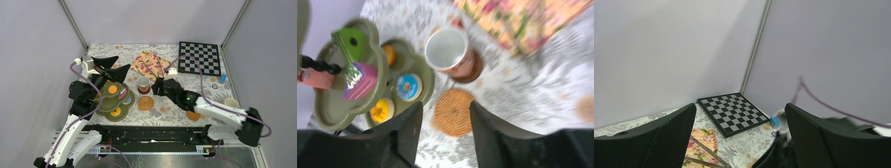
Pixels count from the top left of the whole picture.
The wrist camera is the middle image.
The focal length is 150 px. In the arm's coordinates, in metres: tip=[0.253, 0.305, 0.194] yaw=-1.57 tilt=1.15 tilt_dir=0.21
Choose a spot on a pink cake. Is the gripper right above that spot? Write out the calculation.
Pink cake: pixel (362, 82)
Spot straight below the gripper: (484, 113)
Error right in the picture ≈ -0.168 m
Error up in the picture ≈ 0.046 m
Picture right, in the arm's axes = (cos(yaw), sin(yaw)) = (cos(-1.57), sin(-1.57)) = (0.001, -1.000)
Picture up, in the arm's axes = (-sin(yaw), cos(yaw)) = (1.000, 0.001)
Move = error right × picture right + error up × picture up = -0.168 × (0.001, -1.000) + 0.046 × (1.000, 0.001) = (0.046, 0.168) m
Target = tip + move = (0.253, 0.305) + (0.046, 0.168) = (0.299, 0.473) m
Distance to move = √(0.046² + 0.168²) = 0.174 m
Lined up (within 0.02 m)? 0.174 ≥ 0.02, so no
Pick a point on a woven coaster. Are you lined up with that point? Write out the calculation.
Woven coaster: pixel (452, 112)
Spot straight below the gripper: (484, 113)
Error right in the picture ≈ -0.070 m
Error up in the picture ≈ 0.004 m
Picture right, in the arm's axes = (cos(yaw), sin(yaw)) = (cos(-1.57), sin(-1.57)) = (0.001, -1.000)
Picture up, in the arm's axes = (-sin(yaw), cos(yaw)) = (1.000, 0.001)
Move = error right × picture right + error up × picture up = -0.070 × (0.001, -1.000) + 0.004 × (1.000, 0.001) = (0.004, 0.070) m
Target = tip + move = (0.253, 0.305) + (0.004, 0.070) = (0.257, 0.375) m
Distance to move = √(0.004² + 0.070²) = 0.070 m
Lined up (within 0.02 m)? 0.070 ≥ 0.02, so no
